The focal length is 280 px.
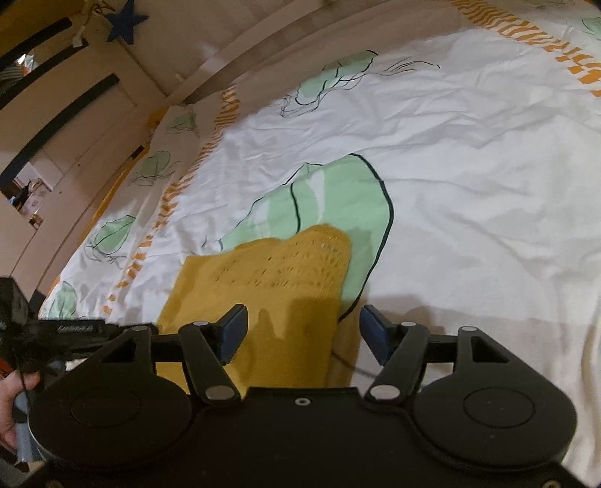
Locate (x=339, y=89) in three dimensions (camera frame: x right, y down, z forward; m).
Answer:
(0.062, -0.279, 0.435)

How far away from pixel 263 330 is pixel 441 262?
11.8 centimetres

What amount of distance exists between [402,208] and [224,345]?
0.156m

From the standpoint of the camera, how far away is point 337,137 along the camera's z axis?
33.1 cm

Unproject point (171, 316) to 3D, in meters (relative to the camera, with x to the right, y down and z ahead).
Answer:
(-0.137, 0.071, 0.261)

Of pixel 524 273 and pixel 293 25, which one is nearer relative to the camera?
pixel 524 273

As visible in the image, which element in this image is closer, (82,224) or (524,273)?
(524,273)

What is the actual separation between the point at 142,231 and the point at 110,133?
0.607 metres

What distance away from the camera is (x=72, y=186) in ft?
2.366

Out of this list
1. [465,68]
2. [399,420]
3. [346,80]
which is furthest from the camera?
[346,80]

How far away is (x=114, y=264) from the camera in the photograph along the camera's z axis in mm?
559

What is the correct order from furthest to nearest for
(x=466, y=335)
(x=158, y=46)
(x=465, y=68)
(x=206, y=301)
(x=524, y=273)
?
1. (x=158, y=46)
2. (x=465, y=68)
3. (x=206, y=301)
4. (x=524, y=273)
5. (x=466, y=335)

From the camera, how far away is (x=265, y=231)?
0.291m

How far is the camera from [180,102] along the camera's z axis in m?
0.998

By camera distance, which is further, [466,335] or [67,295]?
[67,295]

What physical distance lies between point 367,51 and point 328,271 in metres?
0.595

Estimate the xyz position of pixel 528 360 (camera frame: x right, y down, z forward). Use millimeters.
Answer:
(106, 53, 92)

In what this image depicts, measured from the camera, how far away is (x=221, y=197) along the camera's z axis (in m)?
0.434

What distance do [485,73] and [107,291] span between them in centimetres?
76.1

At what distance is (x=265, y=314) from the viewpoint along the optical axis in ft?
0.582

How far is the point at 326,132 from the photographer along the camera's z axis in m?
0.367

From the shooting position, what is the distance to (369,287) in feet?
0.582

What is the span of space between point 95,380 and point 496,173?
23.5cm
